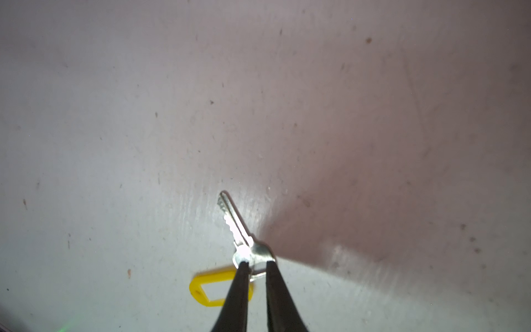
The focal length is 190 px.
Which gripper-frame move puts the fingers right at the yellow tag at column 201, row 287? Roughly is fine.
4 cm left, 4 cm down, 2 cm forward
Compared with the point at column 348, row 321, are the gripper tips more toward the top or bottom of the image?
top
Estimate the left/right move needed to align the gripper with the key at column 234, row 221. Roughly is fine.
1 cm left
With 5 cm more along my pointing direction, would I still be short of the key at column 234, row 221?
no
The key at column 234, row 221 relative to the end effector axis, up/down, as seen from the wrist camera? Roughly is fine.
1 cm up
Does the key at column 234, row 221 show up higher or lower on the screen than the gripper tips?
higher
